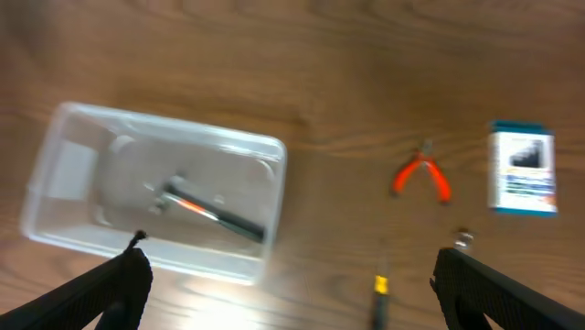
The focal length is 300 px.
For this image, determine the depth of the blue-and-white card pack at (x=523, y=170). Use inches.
Looks like 17.3 in.
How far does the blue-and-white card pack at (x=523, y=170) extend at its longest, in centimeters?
About 14.2 cm.
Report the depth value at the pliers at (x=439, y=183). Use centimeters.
Approximately 45.8 cm.
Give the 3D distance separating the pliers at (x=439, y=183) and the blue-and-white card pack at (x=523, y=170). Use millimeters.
Somewhere around 121 mm.
